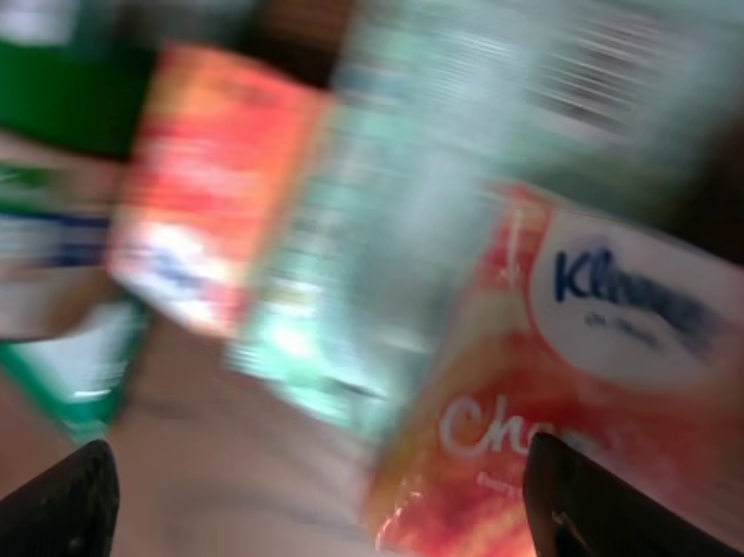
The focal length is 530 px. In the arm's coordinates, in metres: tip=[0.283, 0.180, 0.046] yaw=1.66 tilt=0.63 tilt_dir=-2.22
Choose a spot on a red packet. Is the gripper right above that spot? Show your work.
Red packet: at (628, 346)
Going straight down, the gripper lands at: (394, 428)
Offset right in the picture ≈ 0.050 m
Offset up in the picture ≈ 0.025 m
Picture right, in the arm's axes = (cos(yaw), sin(yaw)) = (cos(1.66), sin(1.66)) = (-0.089, 0.996)
Picture up, in the arm's axes = (-sin(yaw), cos(yaw)) = (-0.996, -0.089)
Move = offset right × picture right + offset up × picture up = 0.050 × (-0.089, 0.996) + 0.025 × (-0.996, -0.089) = (-0.029, 0.048) m
New position = tip + move = (0.283, 0.180) + (-0.029, 0.048) = (0.254, 0.228) m
Distance to move = √((-0.029)² + 0.048²) = 0.056 m
Lined up (within 0.02 m)? 0.056 ≥ 0.02, so no
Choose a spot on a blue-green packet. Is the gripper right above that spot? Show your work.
Blue-green packet: at (71, 369)
Going straight down, the gripper lands at: (394, 428)
Offset right in the picture ≈ -0.134 m
Offset up in the picture ≈ 0.001 m
Picture right, in the arm's axes = (cos(yaw), sin(yaw)) = (cos(1.66), sin(1.66)) = (-0.089, 0.996)
Picture up, in the arm's axes = (-sin(yaw), cos(yaw)) = (-0.996, -0.089)
Move = offset right × picture right + offset up × picture up = -0.134 × (-0.089, 0.996) + 0.001 × (-0.996, -0.089) = (0.011, -0.134) m
New position = tip + move = (0.283, 0.180) + (0.011, -0.134) = (0.294, 0.046) m
Distance to move = √(0.011² + (-0.134)²) = 0.134 m
Lined up (within 0.02 m)? 0.134 ≥ 0.02, so no
